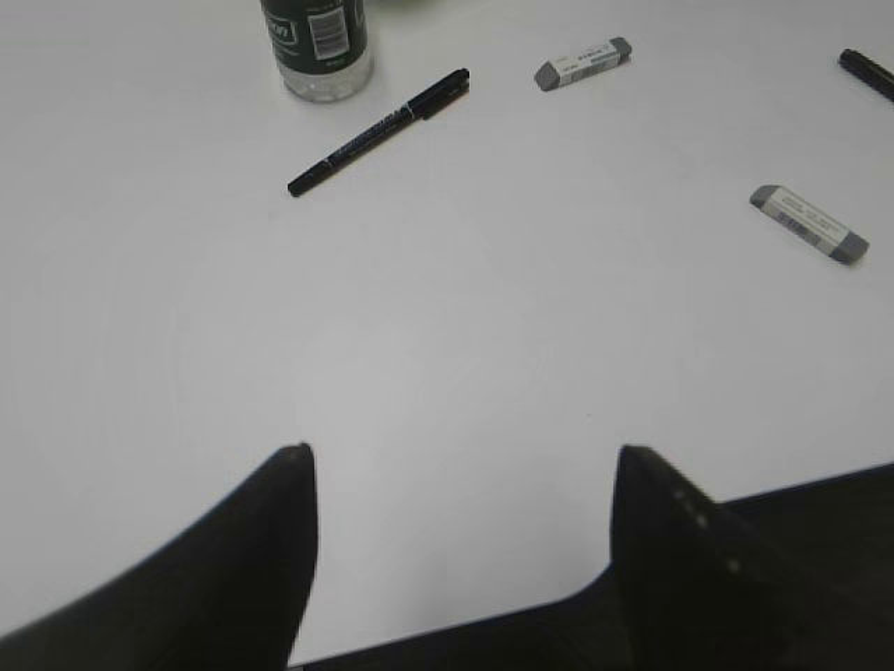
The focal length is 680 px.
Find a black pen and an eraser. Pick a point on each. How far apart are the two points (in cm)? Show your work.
Black pen: pixel (451, 87), depth: about 44.1 cm
Eraser: pixel (808, 222), depth: about 39.2 cm
Gap in the image plane: about 22.2 cm
Depth gap = 44.1 - 39.2 = 4.9 cm
Total distance = sqrt(gap in the image plane^2 + depth gap^2) = sqrt(22.2^2 + 4.9^2) = 22.7 cm
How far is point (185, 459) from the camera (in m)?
0.338
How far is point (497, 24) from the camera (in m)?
0.479
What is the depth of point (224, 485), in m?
0.332
